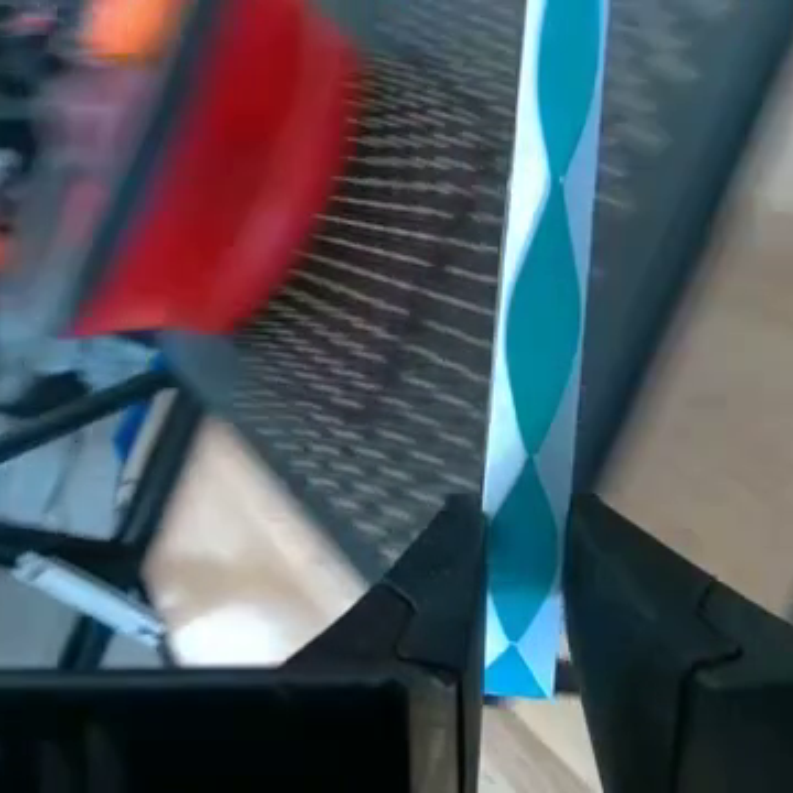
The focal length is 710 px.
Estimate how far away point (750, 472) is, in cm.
25.5
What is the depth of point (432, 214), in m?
0.207
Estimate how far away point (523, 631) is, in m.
0.105
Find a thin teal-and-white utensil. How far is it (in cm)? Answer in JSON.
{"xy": [538, 287], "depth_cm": 9.7}
